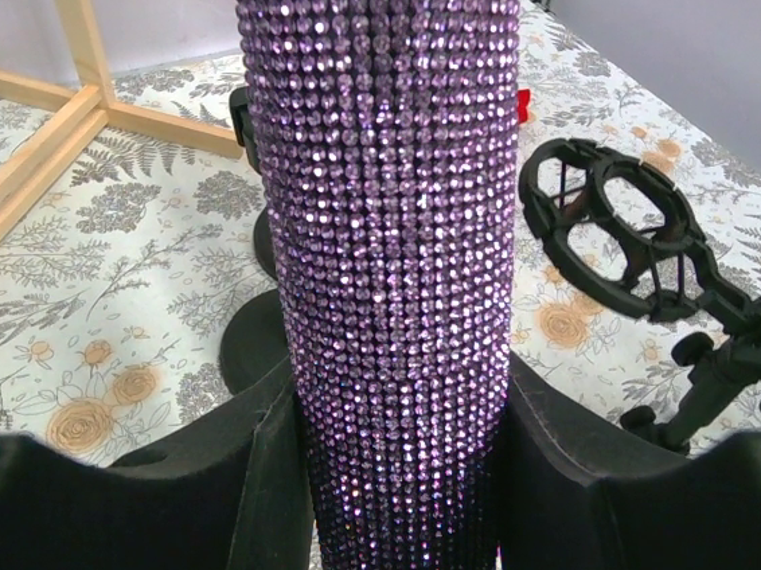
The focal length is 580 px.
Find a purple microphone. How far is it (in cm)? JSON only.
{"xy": [383, 186], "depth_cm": 7.6}
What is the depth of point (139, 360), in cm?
40.8
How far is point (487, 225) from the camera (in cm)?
8.4
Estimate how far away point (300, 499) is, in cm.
9.3
